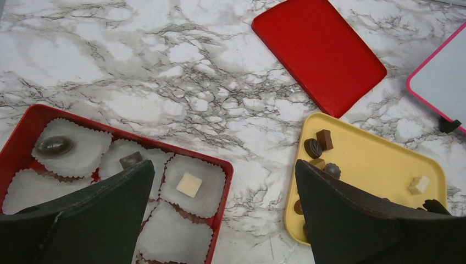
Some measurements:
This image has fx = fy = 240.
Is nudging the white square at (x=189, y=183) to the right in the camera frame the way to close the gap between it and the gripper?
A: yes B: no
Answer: A
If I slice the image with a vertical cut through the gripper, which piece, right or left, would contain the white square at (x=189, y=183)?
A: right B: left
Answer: B
